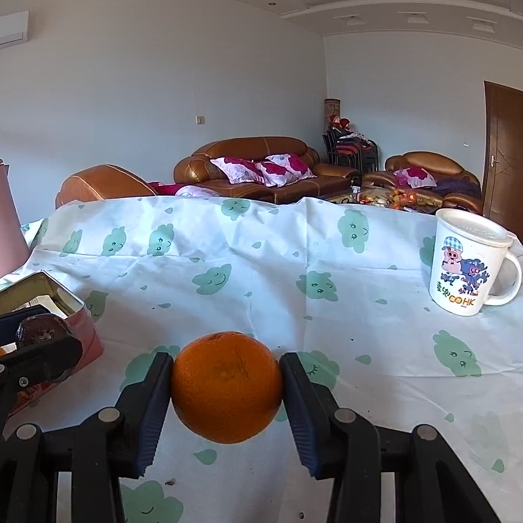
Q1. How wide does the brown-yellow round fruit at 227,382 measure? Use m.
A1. 0.042 metres

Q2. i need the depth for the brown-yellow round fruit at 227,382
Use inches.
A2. 3.8 inches

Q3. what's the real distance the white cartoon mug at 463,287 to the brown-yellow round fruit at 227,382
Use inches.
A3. 11.0 inches

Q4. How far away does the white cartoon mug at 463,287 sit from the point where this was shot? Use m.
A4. 0.221 metres

